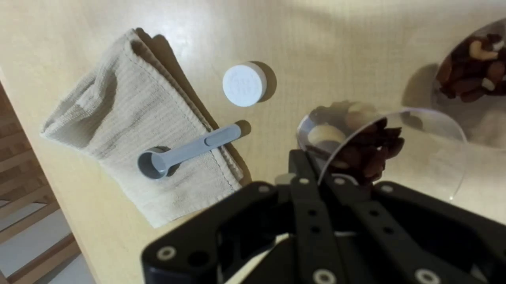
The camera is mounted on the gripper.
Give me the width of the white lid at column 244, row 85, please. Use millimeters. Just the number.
47
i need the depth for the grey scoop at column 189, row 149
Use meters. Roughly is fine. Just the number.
0.34
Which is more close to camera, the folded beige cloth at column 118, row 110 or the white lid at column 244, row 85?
white lid
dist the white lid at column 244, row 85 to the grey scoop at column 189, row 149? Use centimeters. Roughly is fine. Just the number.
11
